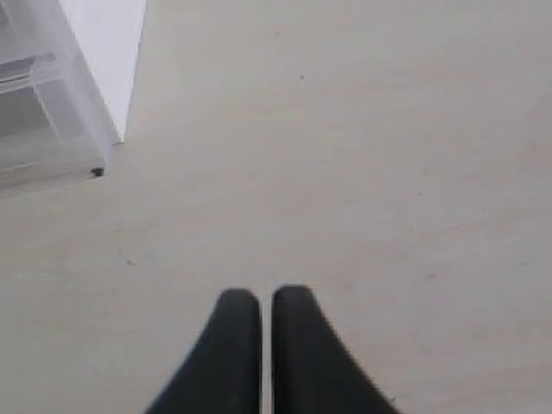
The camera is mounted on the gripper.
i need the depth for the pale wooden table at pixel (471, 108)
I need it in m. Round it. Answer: 0.43
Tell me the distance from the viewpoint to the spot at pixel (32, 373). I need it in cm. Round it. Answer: 36
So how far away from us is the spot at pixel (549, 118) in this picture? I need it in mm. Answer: 404
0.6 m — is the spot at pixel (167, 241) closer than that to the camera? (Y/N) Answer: Y
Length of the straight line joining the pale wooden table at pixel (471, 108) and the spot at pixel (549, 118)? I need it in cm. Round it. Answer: 4
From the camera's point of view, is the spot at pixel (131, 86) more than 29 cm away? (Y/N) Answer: Y
